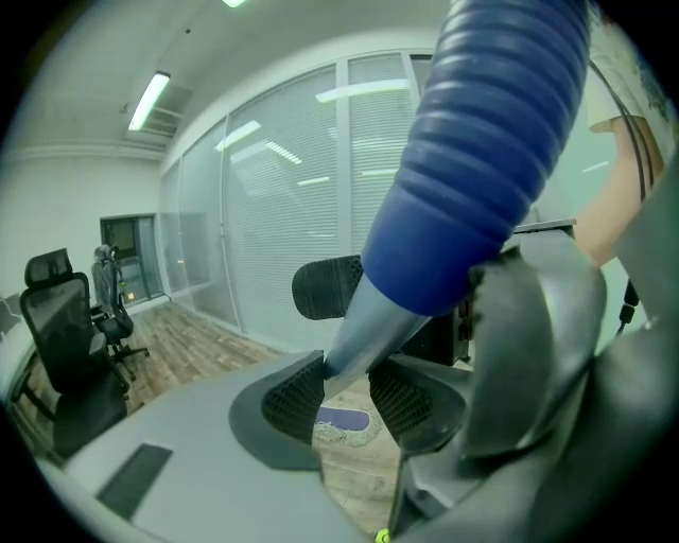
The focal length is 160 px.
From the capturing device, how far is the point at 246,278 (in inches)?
54.37

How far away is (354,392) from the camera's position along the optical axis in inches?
39.81

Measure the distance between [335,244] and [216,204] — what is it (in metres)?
1.379

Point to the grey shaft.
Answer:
[366, 329]

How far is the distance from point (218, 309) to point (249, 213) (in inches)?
54.11

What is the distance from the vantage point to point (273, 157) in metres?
1.022

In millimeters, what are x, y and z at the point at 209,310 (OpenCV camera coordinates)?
(-1885, 542, 1821)

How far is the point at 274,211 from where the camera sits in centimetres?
111.8

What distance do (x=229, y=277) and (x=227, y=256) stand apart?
8.80 inches

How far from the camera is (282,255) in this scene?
1177mm

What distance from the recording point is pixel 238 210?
123.6 cm

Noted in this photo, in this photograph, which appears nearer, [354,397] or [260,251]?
[354,397]

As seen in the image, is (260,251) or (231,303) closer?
(260,251)

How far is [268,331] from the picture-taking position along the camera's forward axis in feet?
4.768

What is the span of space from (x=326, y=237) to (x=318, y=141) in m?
0.663

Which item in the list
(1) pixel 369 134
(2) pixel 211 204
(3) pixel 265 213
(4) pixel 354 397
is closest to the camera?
(1) pixel 369 134

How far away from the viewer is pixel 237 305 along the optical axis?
154.4 cm

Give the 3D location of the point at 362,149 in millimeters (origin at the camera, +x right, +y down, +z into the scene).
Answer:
(109, -749, 835)
